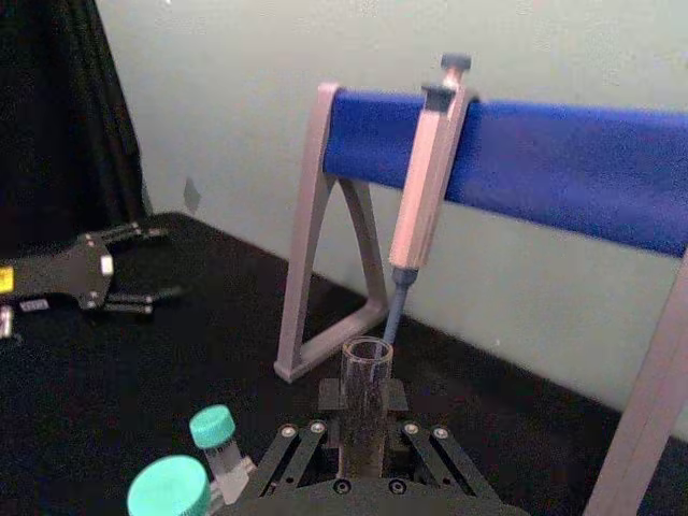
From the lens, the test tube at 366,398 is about 14 cm away.
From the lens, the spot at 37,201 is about 87 cm away.
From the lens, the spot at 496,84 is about 36 cm away.
